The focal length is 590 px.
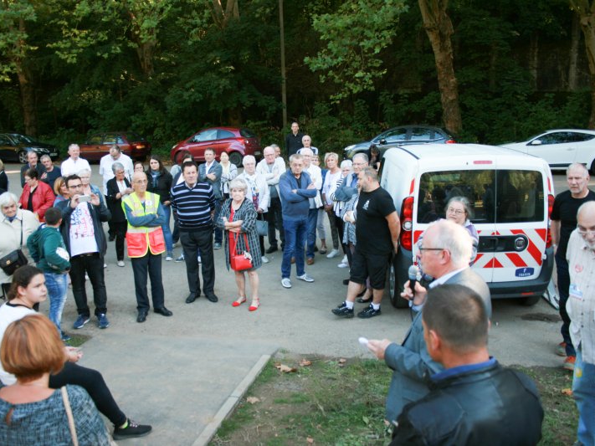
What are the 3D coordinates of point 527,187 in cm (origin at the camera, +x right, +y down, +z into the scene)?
(265, -41, 685)

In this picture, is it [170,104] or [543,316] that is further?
[170,104]

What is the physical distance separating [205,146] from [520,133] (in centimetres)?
1275

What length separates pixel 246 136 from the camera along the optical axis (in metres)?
24.0

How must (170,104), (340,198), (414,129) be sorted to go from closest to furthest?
(340,198) → (414,129) → (170,104)

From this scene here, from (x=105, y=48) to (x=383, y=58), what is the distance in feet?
43.9

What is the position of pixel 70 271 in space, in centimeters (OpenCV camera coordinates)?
(-273, 58, 706)

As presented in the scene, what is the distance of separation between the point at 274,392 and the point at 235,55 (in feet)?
76.8

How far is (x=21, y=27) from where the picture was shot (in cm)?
2856

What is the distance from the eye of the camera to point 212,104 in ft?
87.2

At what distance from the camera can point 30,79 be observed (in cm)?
3273

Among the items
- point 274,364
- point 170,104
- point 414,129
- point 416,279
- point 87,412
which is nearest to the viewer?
point 87,412

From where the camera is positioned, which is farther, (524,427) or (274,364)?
(274,364)

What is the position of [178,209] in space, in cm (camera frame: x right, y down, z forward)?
(-160, -18, 791)

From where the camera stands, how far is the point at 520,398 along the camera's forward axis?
2335mm

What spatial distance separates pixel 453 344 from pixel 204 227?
19.2 ft

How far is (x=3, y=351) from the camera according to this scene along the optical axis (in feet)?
9.33

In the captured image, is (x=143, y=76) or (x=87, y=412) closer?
(x=87, y=412)

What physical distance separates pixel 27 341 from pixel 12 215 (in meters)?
4.57

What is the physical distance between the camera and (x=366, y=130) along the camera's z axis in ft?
89.1

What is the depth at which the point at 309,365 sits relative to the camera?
603 centimetres

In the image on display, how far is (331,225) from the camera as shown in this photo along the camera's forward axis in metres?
10.4

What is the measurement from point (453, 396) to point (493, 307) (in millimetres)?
5837
